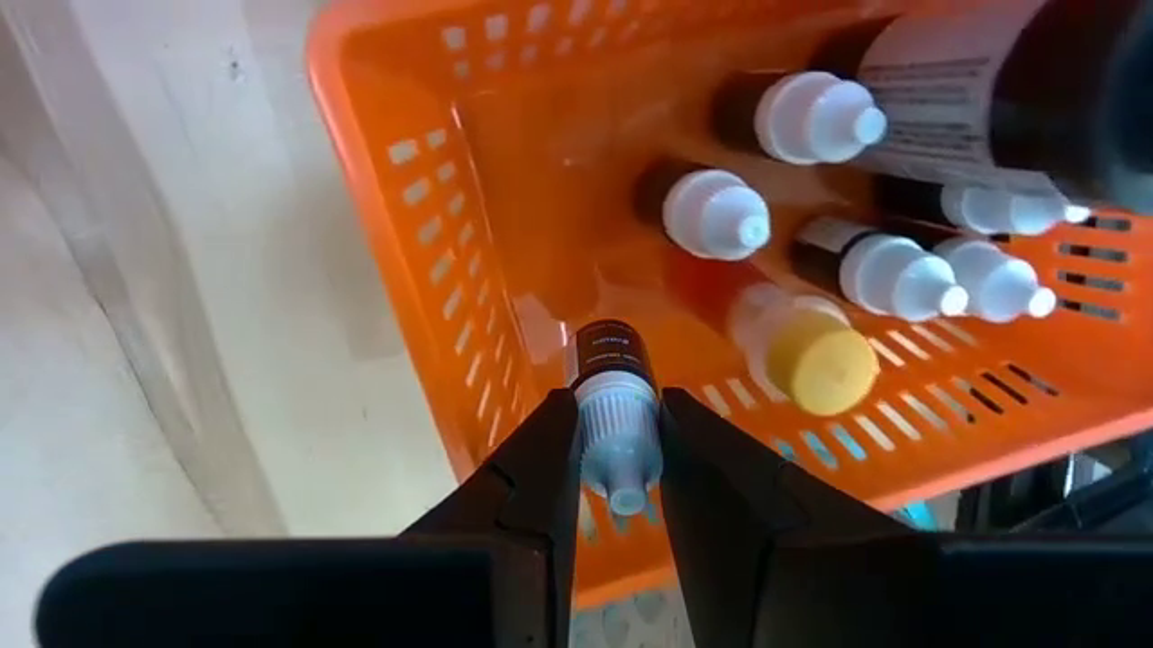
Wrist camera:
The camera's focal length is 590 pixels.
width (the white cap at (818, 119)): 16mm.
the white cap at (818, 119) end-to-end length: 23mm.
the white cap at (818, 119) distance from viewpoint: 104mm.
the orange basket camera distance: 135mm.
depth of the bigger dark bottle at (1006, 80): 87mm.
